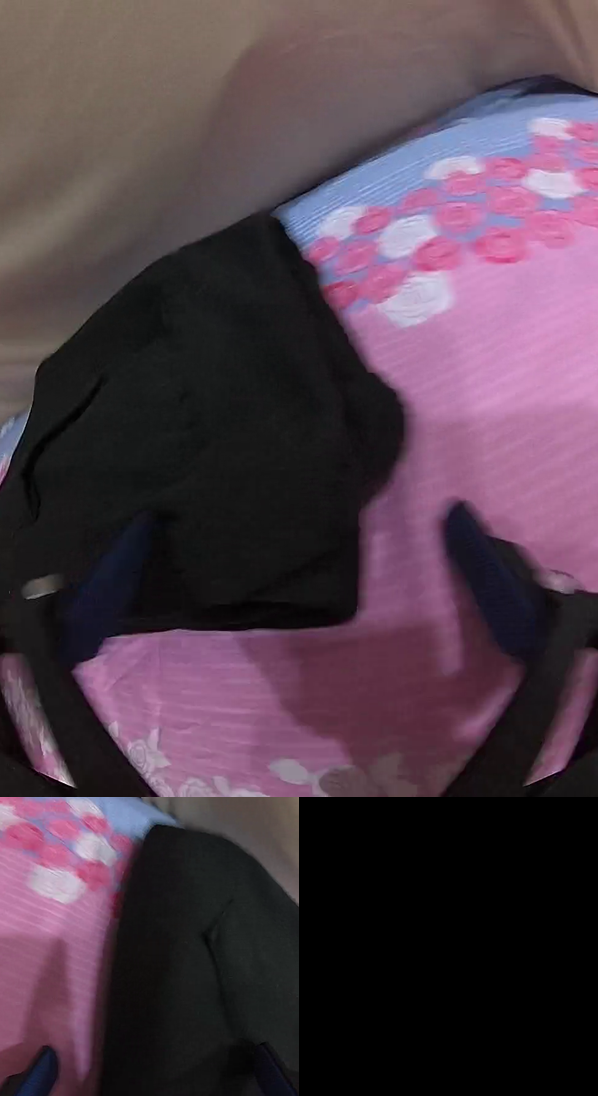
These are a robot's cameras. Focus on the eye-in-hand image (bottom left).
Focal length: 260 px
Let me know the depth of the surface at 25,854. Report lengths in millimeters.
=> It's 154 mm away.
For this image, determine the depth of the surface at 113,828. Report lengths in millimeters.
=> Maybe 231 mm.
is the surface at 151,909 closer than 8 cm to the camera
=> no
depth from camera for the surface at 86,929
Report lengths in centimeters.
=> Close to 15.2 cm.
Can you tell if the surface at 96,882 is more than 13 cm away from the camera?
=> yes
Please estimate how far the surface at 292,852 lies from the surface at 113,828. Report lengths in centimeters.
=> About 22.9 cm, straight-line.
